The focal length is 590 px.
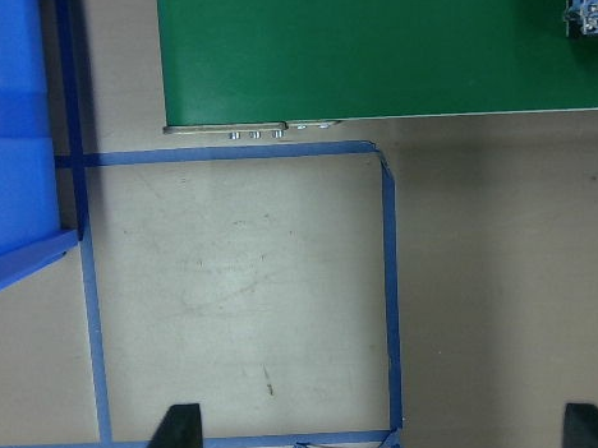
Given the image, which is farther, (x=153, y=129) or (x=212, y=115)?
(x=153, y=129)

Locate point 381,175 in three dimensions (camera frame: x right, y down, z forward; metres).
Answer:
(0.064, -0.038, 0.457)

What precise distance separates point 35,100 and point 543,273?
0.407m

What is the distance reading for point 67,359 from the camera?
499 millimetres

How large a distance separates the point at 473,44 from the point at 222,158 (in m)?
0.205

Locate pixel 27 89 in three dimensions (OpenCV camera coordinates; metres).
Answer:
(-0.192, -0.095, 0.432)

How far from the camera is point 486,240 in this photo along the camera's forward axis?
1.508 ft

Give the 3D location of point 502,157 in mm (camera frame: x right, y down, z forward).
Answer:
(158, -51, 448)

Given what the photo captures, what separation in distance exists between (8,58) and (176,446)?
1.189 feet

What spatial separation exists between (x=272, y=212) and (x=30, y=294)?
206 mm

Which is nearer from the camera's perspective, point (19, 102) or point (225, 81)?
point (225, 81)

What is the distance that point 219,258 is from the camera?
1.564 feet

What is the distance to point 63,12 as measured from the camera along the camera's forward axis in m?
0.453

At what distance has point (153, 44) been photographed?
45.2 centimetres

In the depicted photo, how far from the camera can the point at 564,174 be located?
1.465ft

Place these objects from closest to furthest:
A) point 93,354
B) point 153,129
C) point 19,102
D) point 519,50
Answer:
point 519,50 → point 19,102 → point 153,129 → point 93,354

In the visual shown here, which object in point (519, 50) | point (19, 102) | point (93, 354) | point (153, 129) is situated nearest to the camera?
point (519, 50)

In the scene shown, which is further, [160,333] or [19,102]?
[160,333]

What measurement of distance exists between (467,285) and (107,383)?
30.2 cm

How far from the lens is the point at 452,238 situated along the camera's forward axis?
1.512ft

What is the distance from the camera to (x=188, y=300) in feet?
1.589

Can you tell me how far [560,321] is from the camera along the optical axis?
0.466 m

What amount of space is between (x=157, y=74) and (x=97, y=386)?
256 mm
